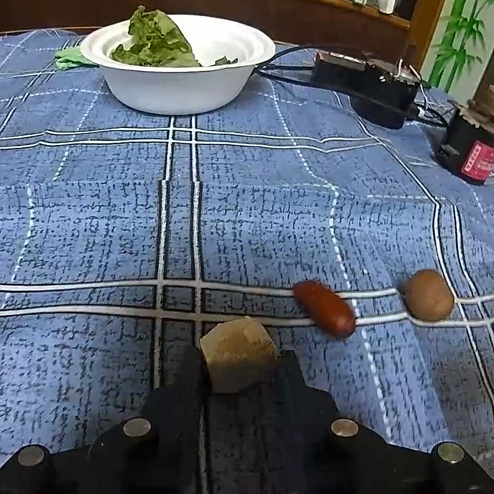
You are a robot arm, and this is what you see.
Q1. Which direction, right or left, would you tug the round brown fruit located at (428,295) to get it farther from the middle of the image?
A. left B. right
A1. B

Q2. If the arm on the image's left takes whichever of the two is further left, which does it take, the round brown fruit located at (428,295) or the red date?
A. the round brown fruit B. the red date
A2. B

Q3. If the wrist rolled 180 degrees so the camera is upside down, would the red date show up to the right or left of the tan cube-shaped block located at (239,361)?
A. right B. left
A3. B

